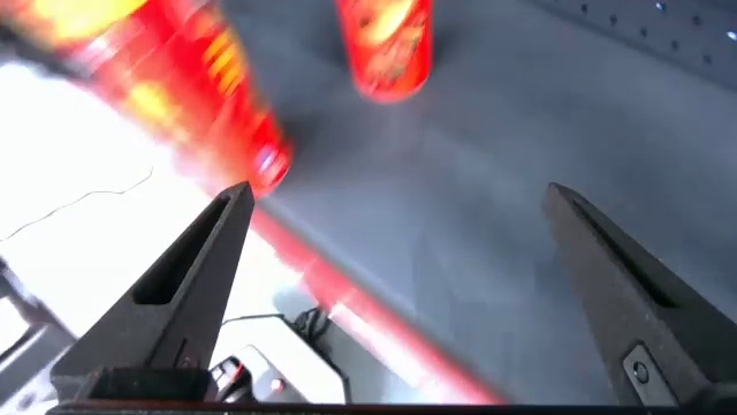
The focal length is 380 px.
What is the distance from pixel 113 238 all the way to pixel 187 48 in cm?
142.8

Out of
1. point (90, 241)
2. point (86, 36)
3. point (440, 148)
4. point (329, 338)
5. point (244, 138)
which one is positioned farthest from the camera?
point (90, 241)

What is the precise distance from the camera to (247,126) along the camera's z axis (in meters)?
0.23

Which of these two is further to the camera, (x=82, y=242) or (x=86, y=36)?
(x=82, y=242)

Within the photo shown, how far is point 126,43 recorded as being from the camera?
0.471ft

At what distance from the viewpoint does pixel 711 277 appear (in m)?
0.24

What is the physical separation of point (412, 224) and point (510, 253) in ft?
0.23

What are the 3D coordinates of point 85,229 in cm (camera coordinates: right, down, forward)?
(-98.9, 7.1, 135.6)

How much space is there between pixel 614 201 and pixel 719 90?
12.8cm

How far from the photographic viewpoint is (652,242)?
0.824ft

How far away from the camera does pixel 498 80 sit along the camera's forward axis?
310 millimetres

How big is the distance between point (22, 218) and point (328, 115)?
162.9 centimetres

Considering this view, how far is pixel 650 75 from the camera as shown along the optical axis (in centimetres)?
29.7

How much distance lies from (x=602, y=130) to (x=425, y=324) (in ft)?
0.65

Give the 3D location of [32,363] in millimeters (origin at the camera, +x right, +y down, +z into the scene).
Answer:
(-342, 159, 397)

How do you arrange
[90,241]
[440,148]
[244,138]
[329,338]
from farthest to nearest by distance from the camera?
[90,241] > [329,338] > [440,148] > [244,138]

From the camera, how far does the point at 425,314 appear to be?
9.85 inches

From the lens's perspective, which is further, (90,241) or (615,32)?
(90,241)

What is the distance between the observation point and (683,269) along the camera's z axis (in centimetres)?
24.3

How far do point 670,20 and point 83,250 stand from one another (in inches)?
63.88

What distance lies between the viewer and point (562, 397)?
0.22 metres

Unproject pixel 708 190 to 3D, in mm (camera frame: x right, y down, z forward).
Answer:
(237, -13, 260)

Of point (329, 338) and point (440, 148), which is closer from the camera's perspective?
point (440, 148)
